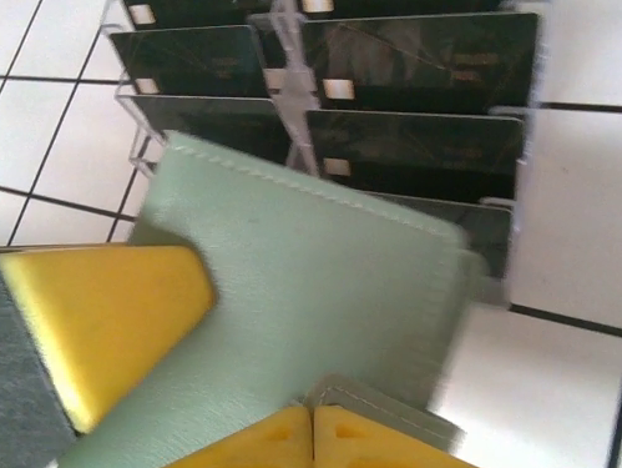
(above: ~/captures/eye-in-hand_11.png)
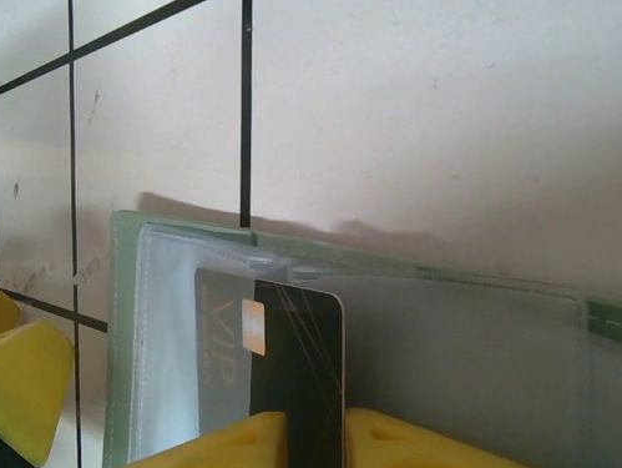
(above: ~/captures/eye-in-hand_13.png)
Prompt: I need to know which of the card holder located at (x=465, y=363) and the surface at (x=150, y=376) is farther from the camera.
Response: The surface at (x=150, y=376)

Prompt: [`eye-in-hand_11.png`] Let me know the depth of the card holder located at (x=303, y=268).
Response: 0.109 m

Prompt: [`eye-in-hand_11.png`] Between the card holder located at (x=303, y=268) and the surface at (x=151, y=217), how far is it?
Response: 0.038 m

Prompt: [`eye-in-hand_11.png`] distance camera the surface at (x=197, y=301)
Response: 0.108 m

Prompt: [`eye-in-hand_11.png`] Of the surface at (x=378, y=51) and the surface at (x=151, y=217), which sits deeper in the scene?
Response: The surface at (x=378, y=51)

